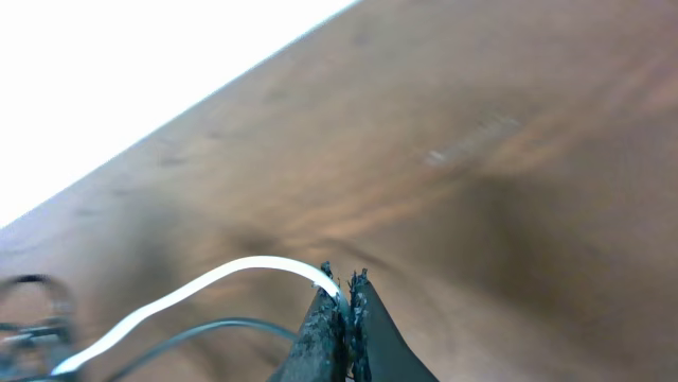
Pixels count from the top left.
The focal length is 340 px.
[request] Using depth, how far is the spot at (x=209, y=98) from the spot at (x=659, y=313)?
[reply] 560 millimeters
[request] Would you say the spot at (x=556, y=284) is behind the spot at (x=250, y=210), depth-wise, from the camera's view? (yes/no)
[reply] no
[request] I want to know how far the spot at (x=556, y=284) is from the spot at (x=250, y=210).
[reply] 292 millimeters
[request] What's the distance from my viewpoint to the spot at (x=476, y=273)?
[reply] 252 millimeters
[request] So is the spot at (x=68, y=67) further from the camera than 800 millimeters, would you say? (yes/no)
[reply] no
